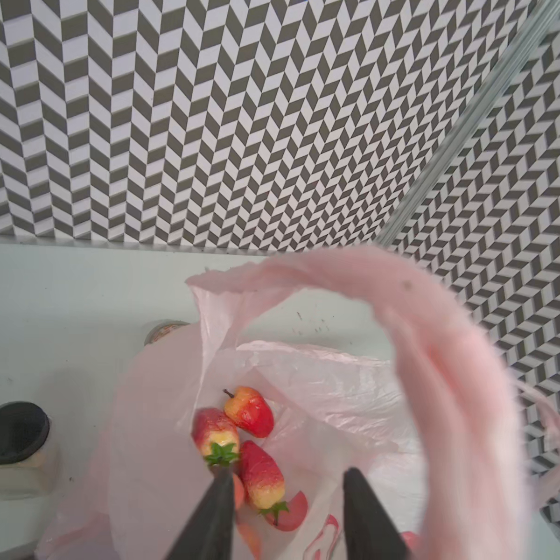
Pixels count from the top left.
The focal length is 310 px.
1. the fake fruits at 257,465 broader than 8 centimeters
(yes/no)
No.
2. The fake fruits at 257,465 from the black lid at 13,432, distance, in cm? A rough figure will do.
Roughly 22 centimeters in a straight line.
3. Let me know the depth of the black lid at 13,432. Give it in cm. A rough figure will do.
Roughly 24 centimeters.
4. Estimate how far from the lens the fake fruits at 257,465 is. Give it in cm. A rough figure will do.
Close to 34 centimeters.
